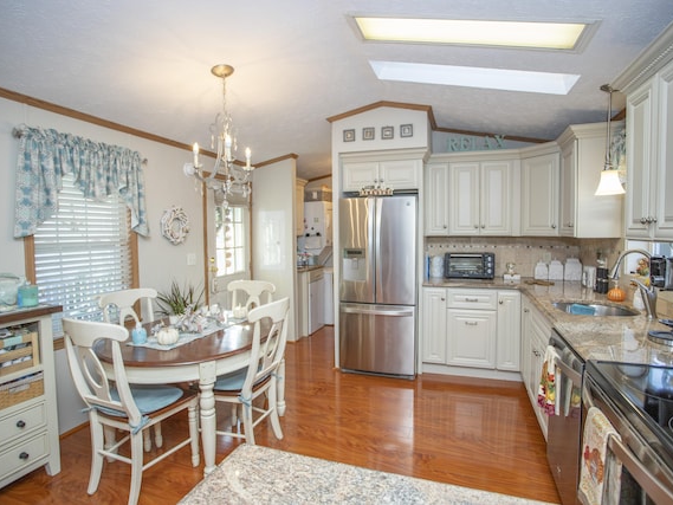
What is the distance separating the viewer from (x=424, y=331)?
11.7 ft

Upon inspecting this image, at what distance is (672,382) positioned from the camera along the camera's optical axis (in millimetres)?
1248

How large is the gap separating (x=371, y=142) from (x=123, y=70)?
2.07 metres

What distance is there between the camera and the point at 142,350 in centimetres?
217

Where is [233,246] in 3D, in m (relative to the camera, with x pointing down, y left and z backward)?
(-0.07, 1.28, -4.62)

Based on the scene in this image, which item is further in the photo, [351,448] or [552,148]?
[552,148]

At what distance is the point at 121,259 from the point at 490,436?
3.17 metres

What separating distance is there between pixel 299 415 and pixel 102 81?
268cm

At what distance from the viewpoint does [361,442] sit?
2.46 m

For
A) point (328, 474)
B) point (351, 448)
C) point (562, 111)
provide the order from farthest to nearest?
1. point (562, 111)
2. point (351, 448)
3. point (328, 474)

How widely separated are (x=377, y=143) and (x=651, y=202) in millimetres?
2273

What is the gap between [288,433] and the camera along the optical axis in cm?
259

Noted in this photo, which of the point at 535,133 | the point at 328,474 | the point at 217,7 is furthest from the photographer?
the point at 535,133

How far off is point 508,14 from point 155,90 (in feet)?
7.49

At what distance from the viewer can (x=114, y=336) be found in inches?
70.4

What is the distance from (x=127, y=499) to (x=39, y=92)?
2.50 m

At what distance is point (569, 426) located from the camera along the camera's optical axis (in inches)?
65.3

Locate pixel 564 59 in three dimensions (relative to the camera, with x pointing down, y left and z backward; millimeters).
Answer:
(-1116, -1324, -2092)

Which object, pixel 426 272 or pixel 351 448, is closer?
pixel 351 448

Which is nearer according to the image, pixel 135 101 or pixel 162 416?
pixel 162 416

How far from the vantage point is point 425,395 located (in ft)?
10.4

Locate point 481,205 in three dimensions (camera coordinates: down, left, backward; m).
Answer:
(-0.47, -1.46, -3.64)

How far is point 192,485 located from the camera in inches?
82.7
